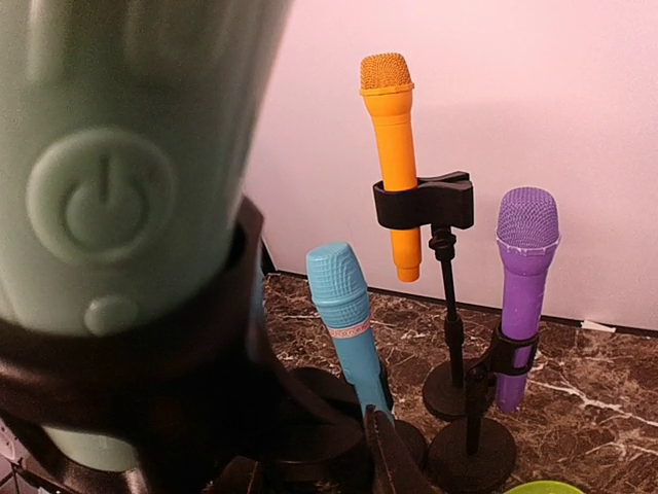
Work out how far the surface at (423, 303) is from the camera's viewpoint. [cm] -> Roughly 66.8 centimetres.
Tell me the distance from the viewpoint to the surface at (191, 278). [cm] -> Roughly 5.3 centimetres.
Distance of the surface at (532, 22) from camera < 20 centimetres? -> No.
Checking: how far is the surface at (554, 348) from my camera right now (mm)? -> Roughly 452 millimetres.
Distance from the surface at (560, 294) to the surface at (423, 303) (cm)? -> Roughly 26.8 centimetres.
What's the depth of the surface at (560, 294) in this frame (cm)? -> Roughly 49.3 centimetres.
